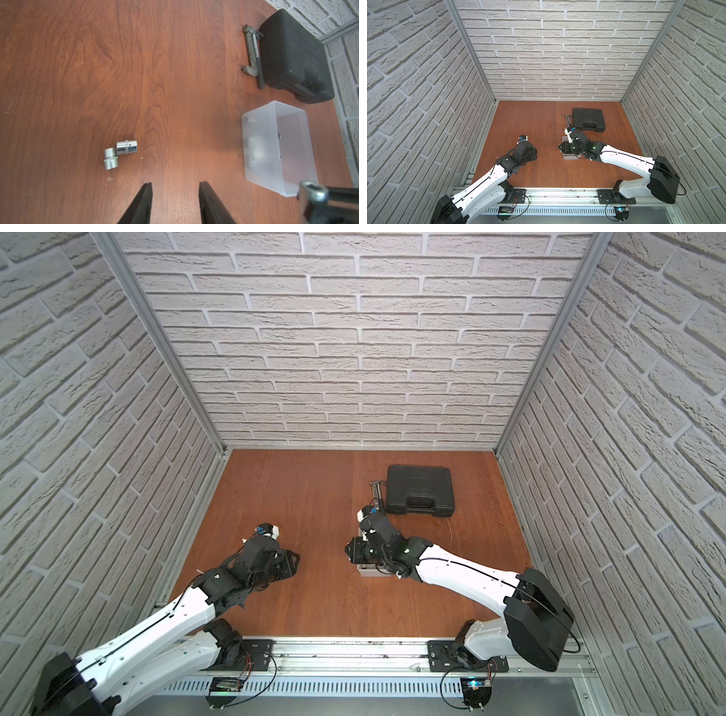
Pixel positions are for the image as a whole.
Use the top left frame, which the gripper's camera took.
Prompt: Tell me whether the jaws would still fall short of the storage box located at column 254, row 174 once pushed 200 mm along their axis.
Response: No.

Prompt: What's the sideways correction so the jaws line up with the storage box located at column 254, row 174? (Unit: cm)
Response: Just about 14.5 cm to the right.

